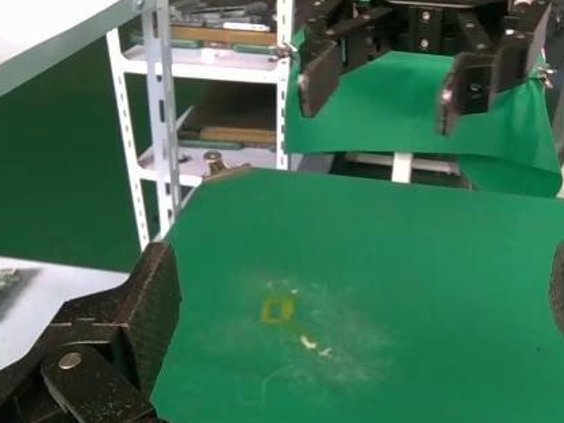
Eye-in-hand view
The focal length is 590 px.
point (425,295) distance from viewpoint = 70 centimetres
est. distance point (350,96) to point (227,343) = 143 centimetres
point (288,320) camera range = 66 centimetres
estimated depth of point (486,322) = 66 centimetres
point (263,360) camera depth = 61 centimetres
